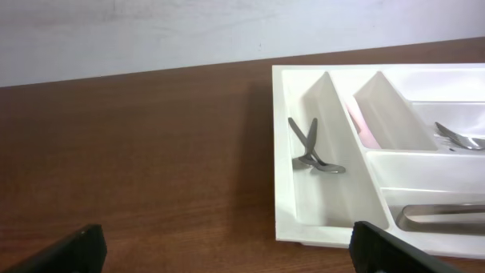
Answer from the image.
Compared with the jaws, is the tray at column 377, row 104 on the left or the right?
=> Right.
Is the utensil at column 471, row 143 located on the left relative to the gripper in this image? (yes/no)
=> No.
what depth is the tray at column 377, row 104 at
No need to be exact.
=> 16 inches.
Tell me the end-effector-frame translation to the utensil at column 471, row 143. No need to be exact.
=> 13 inches to the right, 3 inches down and 9 inches forward.
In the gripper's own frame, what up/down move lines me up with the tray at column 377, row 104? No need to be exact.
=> 2 inches down.
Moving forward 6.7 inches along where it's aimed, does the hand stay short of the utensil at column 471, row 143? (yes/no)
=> Yes.
